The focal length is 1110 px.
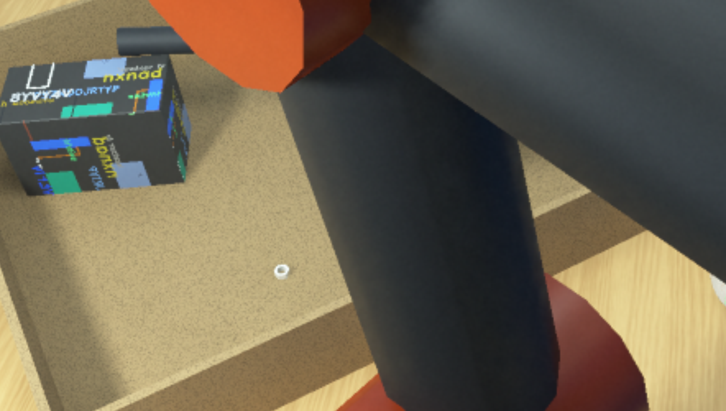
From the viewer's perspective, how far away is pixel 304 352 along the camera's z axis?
72.9 centimetres

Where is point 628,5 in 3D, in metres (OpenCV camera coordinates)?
(0.072, -0.054, 0.297)

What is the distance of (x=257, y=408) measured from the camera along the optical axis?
747 mm

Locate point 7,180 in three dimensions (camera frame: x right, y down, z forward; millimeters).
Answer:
(-282, -21, 926)

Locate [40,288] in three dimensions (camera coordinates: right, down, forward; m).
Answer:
(-0.234, 0.060, 0.847)

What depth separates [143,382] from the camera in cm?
78.1

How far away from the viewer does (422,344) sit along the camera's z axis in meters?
0.443

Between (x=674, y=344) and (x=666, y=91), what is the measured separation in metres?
0.494

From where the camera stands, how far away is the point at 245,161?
0.911 m

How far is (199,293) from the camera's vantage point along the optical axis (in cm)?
82.7

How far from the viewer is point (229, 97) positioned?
96.4cm

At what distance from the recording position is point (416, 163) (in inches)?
15.11

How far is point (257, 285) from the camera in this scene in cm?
82.6
